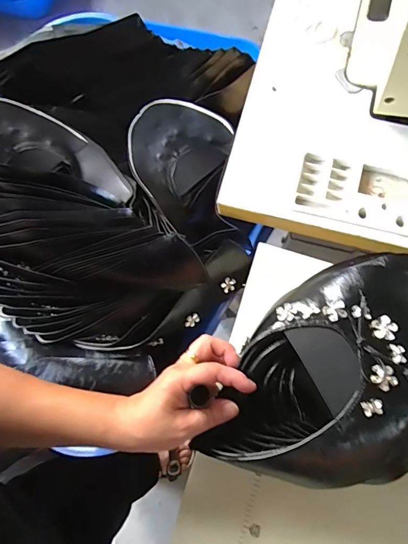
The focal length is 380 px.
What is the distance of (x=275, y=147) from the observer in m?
0.452

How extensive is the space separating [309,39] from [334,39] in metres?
0.032

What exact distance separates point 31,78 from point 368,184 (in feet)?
1.499

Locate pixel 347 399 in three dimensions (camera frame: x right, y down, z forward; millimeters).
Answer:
(120, 106, 316)

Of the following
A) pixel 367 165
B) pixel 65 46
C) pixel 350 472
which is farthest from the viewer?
pixel 65 46

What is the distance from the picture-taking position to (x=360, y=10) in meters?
0.479

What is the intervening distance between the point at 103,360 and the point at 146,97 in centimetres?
36.0

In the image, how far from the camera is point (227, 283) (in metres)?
0.486

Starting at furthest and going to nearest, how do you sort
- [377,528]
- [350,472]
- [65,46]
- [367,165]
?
[65,46] > [367,165] > [377,528] > [350,472]

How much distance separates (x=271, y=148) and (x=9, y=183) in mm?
308

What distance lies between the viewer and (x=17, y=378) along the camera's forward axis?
1.174 ft

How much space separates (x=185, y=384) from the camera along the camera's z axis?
341mm

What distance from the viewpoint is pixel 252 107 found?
45.9 cm

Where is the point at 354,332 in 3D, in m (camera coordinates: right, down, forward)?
(0.133, 0.053, 0.329)

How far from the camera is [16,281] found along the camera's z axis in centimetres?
44.5

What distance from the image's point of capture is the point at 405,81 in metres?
0.378

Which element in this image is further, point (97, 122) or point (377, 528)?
point (97, 122)

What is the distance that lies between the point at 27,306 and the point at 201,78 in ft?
1.245

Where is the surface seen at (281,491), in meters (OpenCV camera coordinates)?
(0.081, 0.227, 0.396)

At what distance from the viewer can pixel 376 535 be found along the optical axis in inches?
15.28

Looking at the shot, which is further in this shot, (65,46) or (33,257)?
(65,46)

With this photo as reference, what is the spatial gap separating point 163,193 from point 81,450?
351mm
